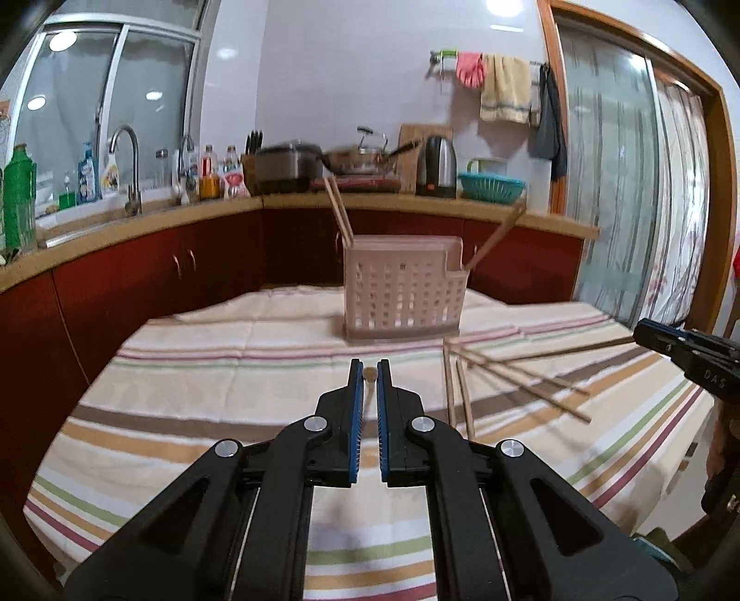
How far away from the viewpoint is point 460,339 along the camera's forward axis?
43.4 cm

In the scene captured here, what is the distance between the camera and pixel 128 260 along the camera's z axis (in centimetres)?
51.2

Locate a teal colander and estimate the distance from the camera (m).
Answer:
(490, 185), 0.942 m

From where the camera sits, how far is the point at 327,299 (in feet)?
1.96

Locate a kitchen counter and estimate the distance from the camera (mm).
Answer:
(416,204), 785 mm

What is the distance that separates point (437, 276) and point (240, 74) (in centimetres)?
179.6

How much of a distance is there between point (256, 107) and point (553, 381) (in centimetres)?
199.1

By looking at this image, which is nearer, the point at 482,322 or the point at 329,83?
the point at 482,322

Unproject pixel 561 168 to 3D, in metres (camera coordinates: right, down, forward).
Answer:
(0.821, -0.562, 0.933)

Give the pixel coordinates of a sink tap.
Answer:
[136,172]

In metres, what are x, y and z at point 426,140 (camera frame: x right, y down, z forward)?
(0.184, -0.524, 0.830)

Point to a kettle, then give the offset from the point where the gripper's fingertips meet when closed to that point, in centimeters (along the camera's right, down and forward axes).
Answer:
(437,167), offset (22.3, -47.4, 73.4)

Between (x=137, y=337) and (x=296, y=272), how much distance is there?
0.69 metres

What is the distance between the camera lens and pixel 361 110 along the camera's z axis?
1249mm

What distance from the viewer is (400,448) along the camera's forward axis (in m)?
0.07

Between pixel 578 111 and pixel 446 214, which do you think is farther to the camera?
pixel 578 111

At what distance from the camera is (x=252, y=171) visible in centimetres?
117.6

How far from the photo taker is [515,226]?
71.2 cm

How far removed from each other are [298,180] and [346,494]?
1128mm

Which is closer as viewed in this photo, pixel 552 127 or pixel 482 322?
pixel 482 322

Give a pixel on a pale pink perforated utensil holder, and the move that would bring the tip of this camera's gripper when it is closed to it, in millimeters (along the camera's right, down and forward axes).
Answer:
(403, 296), offset (45, -38, 266)

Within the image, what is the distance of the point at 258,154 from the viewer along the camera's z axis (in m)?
1.03

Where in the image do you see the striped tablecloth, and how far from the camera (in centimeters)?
[208,393], 29.2 centimeters
